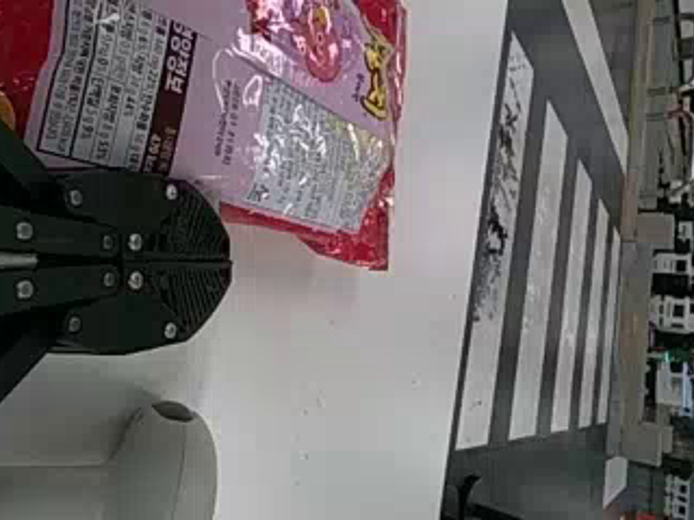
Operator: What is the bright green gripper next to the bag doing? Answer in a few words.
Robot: The gripper is black, not green.
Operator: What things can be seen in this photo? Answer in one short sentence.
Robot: A pink and red printed bag, a black gripper and a rounded white object are seen at a white surface, with pale stripes and clutter beyond.
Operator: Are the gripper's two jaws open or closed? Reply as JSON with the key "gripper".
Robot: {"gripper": "closed"}
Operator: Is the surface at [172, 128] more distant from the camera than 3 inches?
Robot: Yes
